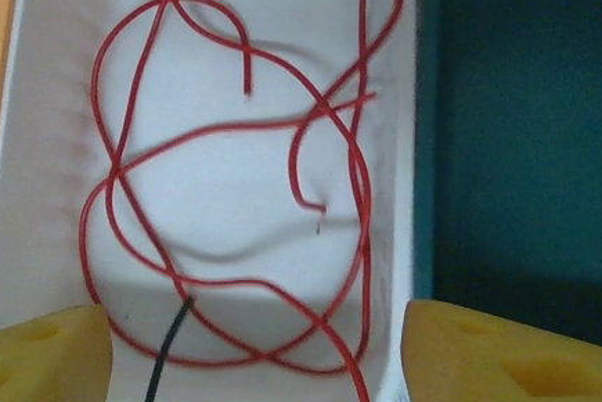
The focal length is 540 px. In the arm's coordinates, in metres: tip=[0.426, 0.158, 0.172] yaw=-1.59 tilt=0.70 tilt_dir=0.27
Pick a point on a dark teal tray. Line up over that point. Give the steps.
Dark teal tray: pixel (552, 173)
Going straight down, the gripper lands at: (334, 280)
Gap right in the image: about 0.094 m
Gap up in the image: about 0.042 m
Image right, in the arm's axes = (cos(yaw), sin(yaw)) = (cos(-1.59), sin(-1.59)) = (-0.019, -1.000)
Image up, in the arm's axes = (-sin(yaw), cos(yaw)) = (1.000, -0.019)
Move = gap right * image right + gap up * image up = 0.094 * (-0.019, -1.000) + 0.042 * (1.000, -0.019) = (0.040, -0.095) m
New position = tip + move = (0.426, 0.158) + (0.040, -0.095) = (0.466, 0.063) m
Distance to move = sqrt(0.040^2 + (-0.095)^2) = 0.103 m
Already lined up (within 0.02 m)? 0.103 >= 0.02, so no
